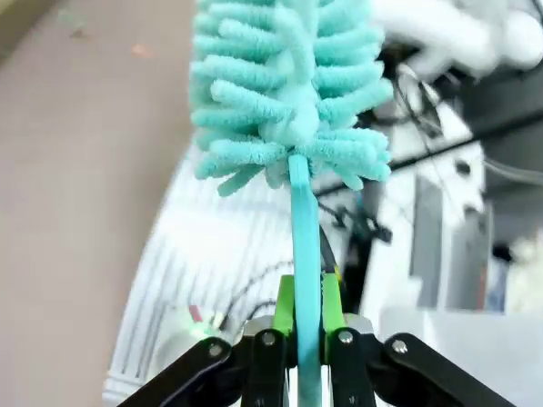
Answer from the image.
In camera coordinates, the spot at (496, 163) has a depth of 225.8 cm.
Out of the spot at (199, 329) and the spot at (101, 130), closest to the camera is the spot at (101, 130).
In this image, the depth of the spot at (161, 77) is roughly 55.1 cm.
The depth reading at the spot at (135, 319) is 57.8 cm.
